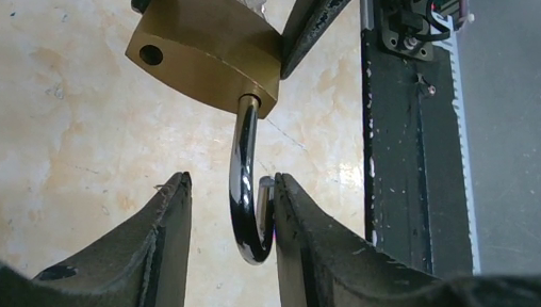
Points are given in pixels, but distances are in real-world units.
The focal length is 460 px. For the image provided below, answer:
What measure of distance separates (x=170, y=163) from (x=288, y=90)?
0.128 m

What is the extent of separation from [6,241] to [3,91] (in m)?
0.096

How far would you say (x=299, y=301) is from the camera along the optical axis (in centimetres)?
9.2

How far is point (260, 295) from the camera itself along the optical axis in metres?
0.347

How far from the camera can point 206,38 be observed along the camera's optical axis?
13.4 cm

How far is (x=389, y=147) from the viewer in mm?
443

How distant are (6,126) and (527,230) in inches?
19.93

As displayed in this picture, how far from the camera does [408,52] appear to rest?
479 mm

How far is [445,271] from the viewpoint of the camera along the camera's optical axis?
43.7cm

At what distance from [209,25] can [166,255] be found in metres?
0.077

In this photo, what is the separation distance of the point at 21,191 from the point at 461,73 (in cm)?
45.6

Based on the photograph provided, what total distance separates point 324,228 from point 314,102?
1.052 feet

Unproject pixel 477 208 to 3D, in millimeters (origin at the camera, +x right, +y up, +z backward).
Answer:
(206, -54, -481)

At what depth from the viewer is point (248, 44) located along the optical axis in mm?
145

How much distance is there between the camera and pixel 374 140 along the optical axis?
437mm

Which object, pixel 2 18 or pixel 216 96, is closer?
pixel 216 96

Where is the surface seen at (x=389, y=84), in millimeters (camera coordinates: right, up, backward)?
(116, 68, -462)

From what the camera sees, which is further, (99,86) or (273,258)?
(273,258)

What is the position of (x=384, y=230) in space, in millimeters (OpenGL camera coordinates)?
(99, -67, -418)

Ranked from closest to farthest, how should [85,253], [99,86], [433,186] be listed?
[85,253] < [99,86] < [433,186]

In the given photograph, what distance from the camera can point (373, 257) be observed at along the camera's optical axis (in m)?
0.086

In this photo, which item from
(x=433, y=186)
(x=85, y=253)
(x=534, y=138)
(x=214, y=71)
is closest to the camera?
(x=85, y=253)
